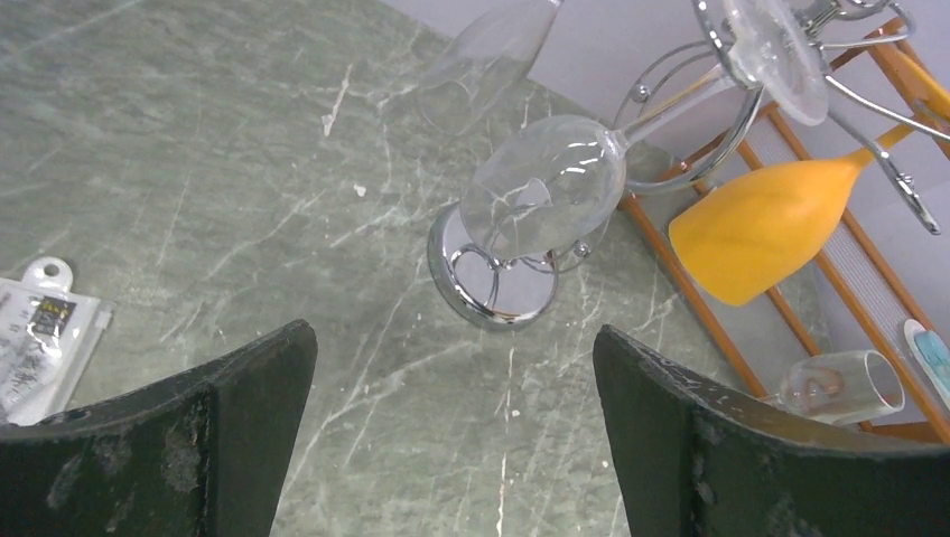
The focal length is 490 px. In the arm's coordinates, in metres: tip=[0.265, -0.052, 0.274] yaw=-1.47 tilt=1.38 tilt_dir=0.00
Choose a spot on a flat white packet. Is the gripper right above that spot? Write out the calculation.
Flat white packet: at (46, 336)
Spot straight below the gripper: (296, 435)
Gap right in the image ≈ -0.166 m
Gap up in the image ≈ 0.048 m
Image right, in the arm's axes = (cos(yaw), sin(yaw)) = (cos(-1.47), sin(-1.47)) = (0.101, -0.995)
Image up, in the arm's axes = (-sin(yaw), cos(yaw)) = (0.995, 0.101)
Move = gap right * image right + gap up * image up = -0.166 * (0.101, -0.995) + 0.048 * (0.995, 0.101) = (0.031, 0.170) m
Goal = tip + move = (0.265, -0.052) + (0.031, 0.170) = (0.296, 0.118) m
Distance to move = sqrt(0.031^2 + 0.170^2) = 0.173 m
Lined up (within 0.02 m)? 0.173 >= 0.02, so no
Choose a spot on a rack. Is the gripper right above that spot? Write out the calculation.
Rack: at (493, 279)
Spot straight below the gripper: (296, 435)
Gap right in the image ≈ 0.159 m
Gap up in the image ≈ 0.157 m
Image right, in the arm's axes = (cos(yaw), sin(yaw)) = (cos(-1.47), sin(-1.47)) = (0.101, -0.995)
Image up, in the arm's axes = (-sin(yaw), cos(yaw)) = (0.995, 0.101)
Move = gap right * image right + gap up * image up = 0.159 * (0.101, -0.995) + 0.157 * (0.995, 0.101) = (0.172, -0.142) m
Goal = tip + move = (0.265, -0.052) + (0.172, -0.142) = (0.437, -0.194) m
Distance to move = sqrt(0.172^2 + (-0.142)^2) = 0.223 m
Lined up (within 0.02 m)? 0.223 >= 0.02, so no
